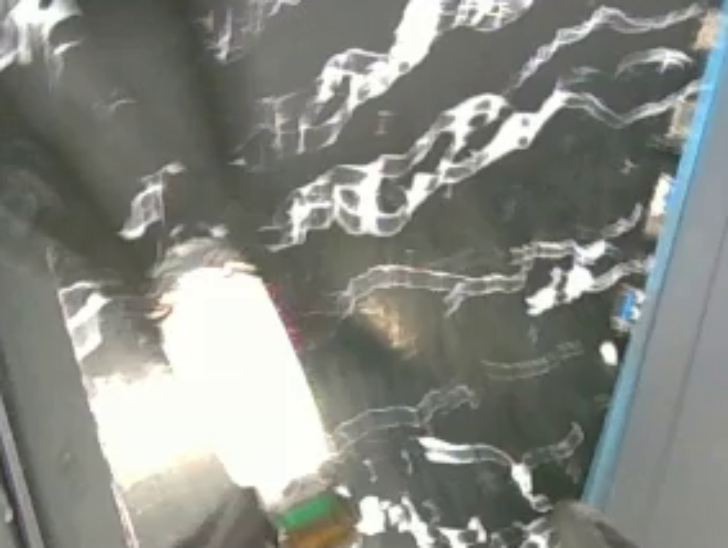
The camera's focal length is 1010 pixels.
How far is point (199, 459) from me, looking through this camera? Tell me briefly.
It's 39 centimetres away.
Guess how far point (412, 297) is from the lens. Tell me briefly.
Roughly 40 centimetres from the viewpoint.
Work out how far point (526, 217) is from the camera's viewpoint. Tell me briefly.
40 centimetres or so.
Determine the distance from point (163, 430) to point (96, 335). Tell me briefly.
Around 5 centimetres, point to point.
